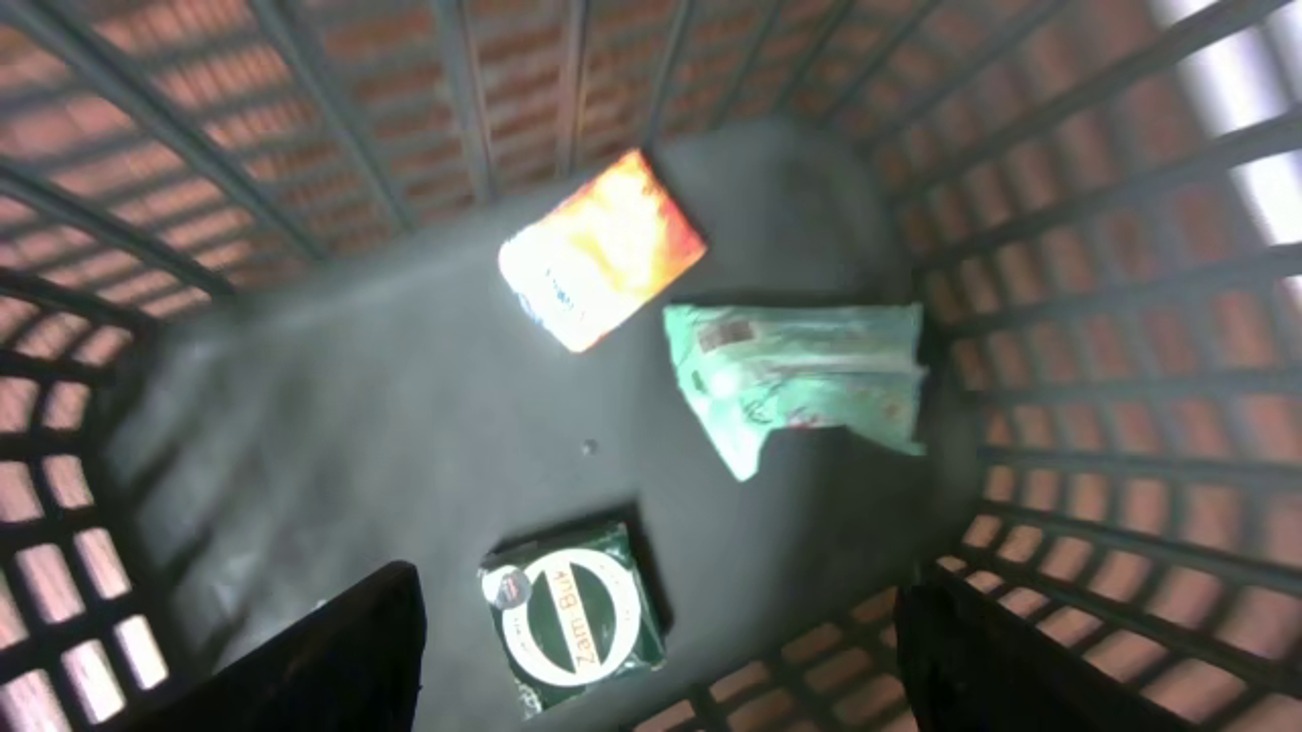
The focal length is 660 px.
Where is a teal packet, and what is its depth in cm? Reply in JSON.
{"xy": [780, 367], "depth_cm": 28.5}
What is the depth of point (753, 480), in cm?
31.2
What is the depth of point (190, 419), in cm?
26.7
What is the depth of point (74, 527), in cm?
23.2
